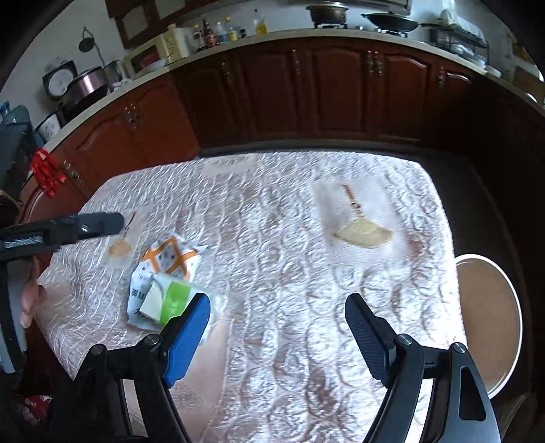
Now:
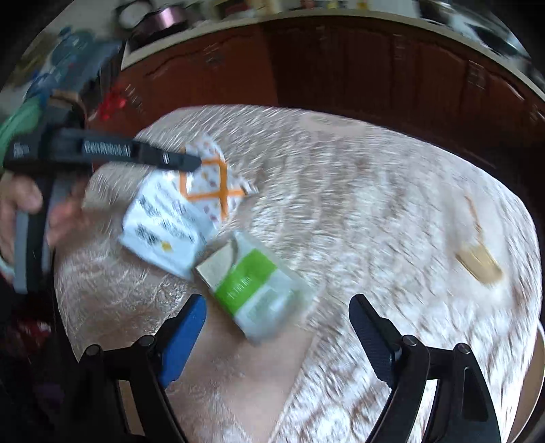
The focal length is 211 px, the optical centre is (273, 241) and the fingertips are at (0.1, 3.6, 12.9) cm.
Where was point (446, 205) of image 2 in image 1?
[321, 200]
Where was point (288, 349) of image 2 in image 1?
[216, 336]
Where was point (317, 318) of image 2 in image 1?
[229, 309]
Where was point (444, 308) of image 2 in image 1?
[328, 277]
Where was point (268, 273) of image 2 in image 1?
[187, 293]
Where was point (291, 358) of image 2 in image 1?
[219, 342]
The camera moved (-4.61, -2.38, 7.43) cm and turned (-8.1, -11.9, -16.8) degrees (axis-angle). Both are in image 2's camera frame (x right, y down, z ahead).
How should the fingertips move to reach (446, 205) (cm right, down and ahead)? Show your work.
In image 1: (321, 200)
Lens distortion: too large to triangulate
Depth by eye: about 16.2 cm
Right of the camera: about 18.0 cm
Down from the camera: about -3.7 cm
Offset = (right, down, depth) - fingertips = (18.0, -3.7, 16.2) - (0.1, 3.6, 12.9) = (17.9, -7.3, 3.3) cm
If I closed now, would that point be between the fingertips? no
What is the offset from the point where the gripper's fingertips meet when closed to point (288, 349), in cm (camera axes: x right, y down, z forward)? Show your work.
In image 1: (216, 336)
Lens distortion: large, but it mostly cancels out here
Corrected for the turn = (216, 336) rotated by (8.1, 11.9, 16.8) degrees = (244, 287)
Parallax in y = 287 - 349 = -62 px
Pixels from centre = 287 - 241 = 46 px
Depth = (focal length * move down - pixels from centre * move ahead) / parallax = (211 * (-2.38) - 46 * 7.43) / (-62) = (-502.18 - 341.78) / (-62) = -843.96 / (-62) = 13.6 cm
Right of the camera: about 1.1 cm
Down from the camera: about 7.7 cm
Offset = (right, down, depth) - fingertips = (1.1, 7.7, 13.6) - (0.1, 3.6, 12.9) = (1.0, 4.1, 0.7) cm
If I closed now, would that point be between the fingertips? no
